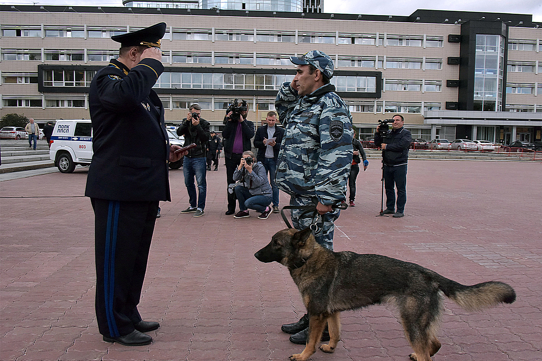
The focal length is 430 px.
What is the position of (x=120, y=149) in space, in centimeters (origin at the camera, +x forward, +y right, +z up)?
(297, -105, 21)

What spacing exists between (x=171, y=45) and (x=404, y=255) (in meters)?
61.5

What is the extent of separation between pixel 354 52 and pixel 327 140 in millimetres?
65645

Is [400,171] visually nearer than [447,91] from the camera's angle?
Yes

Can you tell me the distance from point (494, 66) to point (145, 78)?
7266 centimetres

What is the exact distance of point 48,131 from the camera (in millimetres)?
32375

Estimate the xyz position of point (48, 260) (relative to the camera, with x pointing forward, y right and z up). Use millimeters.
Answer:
(5551, -2897, -1044)

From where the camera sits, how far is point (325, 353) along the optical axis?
328cm

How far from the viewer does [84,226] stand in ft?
25.3

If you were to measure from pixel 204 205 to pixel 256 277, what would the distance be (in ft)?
14.1

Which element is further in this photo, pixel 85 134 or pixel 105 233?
pixel 85 134

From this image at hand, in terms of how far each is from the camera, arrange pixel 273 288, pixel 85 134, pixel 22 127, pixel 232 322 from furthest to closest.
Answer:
pixel 22 127
pixel 85 134
pixel 273 288
pixel 232 322

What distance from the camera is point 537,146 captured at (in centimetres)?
5334

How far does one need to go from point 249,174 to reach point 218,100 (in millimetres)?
54721

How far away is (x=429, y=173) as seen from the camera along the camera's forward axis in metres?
21.6

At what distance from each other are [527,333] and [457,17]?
76945 millimetres

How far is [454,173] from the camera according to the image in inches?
845

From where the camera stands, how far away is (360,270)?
3.03 meters

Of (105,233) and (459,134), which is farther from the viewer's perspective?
(459,134)

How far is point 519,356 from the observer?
10.4 ft

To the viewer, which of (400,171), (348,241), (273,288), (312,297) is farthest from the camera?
(400,171)

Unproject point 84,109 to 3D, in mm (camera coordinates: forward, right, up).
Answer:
(60781, -26664, 10144)

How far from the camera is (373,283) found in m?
2.94
